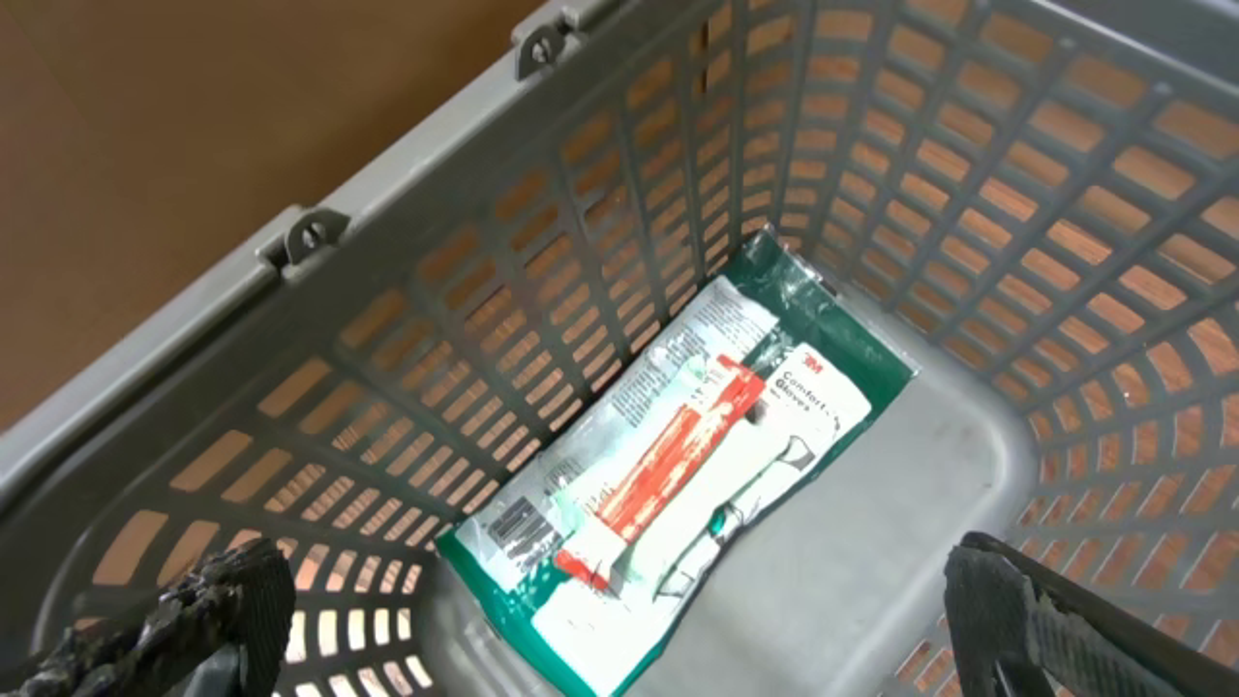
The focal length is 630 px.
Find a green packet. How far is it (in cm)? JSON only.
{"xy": [763, 326], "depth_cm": 40.5}
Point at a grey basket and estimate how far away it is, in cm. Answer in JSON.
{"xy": [978, 148], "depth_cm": 28.0}
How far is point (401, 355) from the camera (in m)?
0.253
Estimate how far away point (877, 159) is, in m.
0.325
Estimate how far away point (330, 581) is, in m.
0.303
